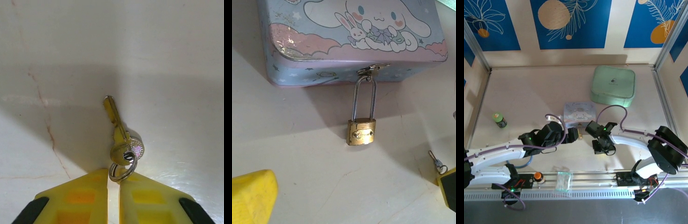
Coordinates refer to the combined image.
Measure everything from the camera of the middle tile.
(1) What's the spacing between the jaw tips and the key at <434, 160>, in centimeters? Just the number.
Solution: 20.3
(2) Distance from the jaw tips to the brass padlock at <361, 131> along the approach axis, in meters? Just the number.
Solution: 0.105
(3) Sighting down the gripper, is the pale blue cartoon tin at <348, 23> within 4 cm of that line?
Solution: Nope
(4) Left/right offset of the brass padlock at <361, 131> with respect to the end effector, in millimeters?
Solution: 15 to the left
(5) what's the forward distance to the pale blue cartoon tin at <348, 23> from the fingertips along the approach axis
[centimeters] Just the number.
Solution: 10.1
